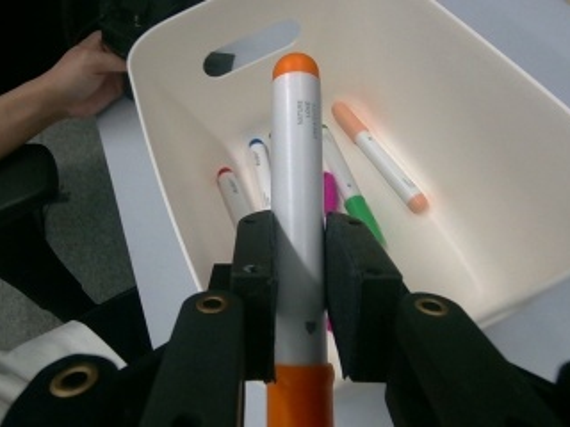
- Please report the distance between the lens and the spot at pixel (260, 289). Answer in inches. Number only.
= 2.8
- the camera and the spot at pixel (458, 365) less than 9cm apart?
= Yep.
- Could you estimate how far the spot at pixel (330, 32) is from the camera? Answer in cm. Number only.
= 31.9
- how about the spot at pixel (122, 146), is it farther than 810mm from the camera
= Nope.
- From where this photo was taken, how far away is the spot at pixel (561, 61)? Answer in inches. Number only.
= 15.1
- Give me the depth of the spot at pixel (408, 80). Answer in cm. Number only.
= 28.9
